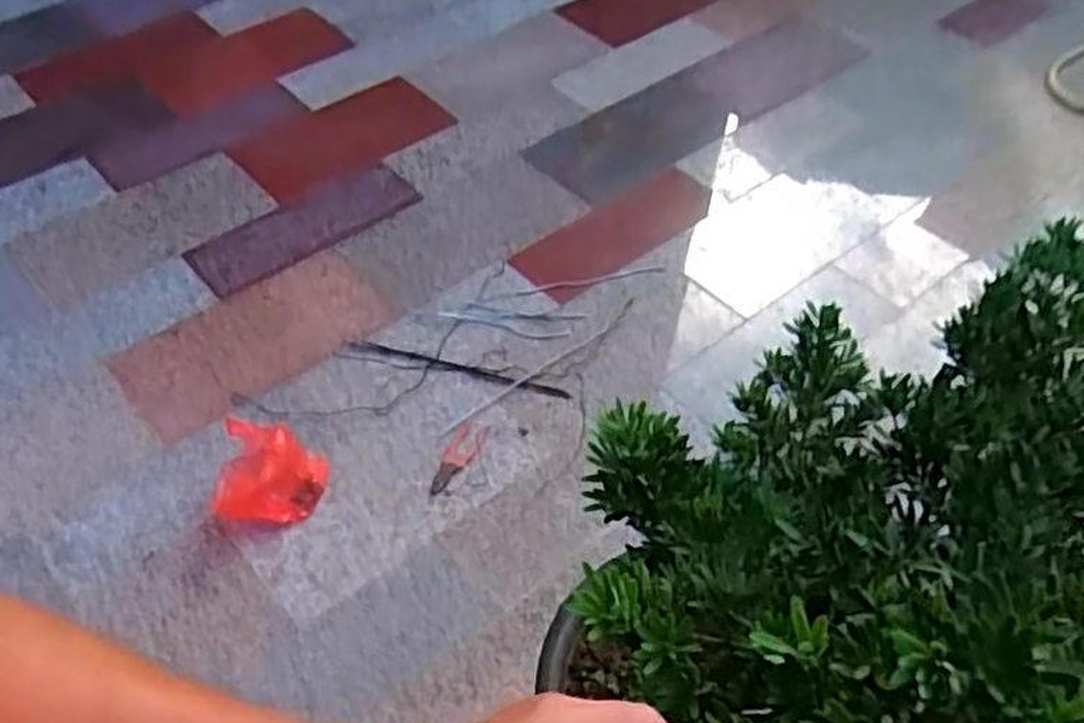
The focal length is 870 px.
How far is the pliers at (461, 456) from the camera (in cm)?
173.7
